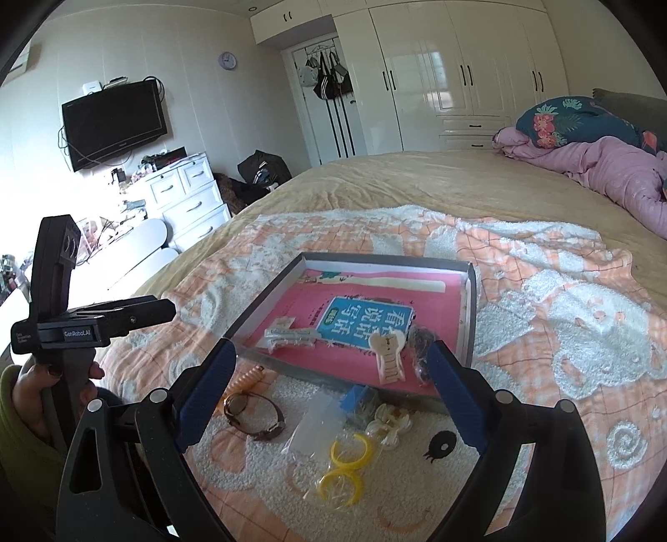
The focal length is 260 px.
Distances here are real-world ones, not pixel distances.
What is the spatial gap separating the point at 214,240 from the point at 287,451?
2.422 feet

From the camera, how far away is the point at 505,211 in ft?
1.778

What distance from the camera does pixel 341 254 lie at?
0.443 metres

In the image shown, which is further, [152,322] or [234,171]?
[234,171]

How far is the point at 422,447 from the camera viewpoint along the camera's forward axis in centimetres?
18.8

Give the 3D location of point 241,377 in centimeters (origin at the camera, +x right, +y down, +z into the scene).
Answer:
(-11.0, 12.6, 28.4)

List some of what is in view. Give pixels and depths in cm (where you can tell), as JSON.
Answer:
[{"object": "bracelet watch", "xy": [253, 410]}, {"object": "white dresser", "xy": [188, 196], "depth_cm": 140.2}, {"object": "wall TV", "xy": [114, 122]}, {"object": "dark bag", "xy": [420, 346], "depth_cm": 25.0}, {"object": "grey shallow box", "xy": [267, 303], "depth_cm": 40.0}, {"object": "clear jewelry bag", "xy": [289, 337]}]

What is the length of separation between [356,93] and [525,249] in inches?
100.83

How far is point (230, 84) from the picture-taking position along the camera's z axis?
1848 millimetres

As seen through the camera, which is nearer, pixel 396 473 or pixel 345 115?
pixel 396 473

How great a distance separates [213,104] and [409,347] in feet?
8.050

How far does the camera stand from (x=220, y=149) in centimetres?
192.8

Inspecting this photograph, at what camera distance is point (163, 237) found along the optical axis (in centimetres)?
122.4

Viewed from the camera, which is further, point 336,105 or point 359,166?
point 336,105

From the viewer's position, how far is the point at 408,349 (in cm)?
27.2

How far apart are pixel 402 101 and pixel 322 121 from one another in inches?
51.87

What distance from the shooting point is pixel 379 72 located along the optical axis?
1935 mm

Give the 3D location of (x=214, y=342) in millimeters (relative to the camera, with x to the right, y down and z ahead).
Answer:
(-185, 107, 364)
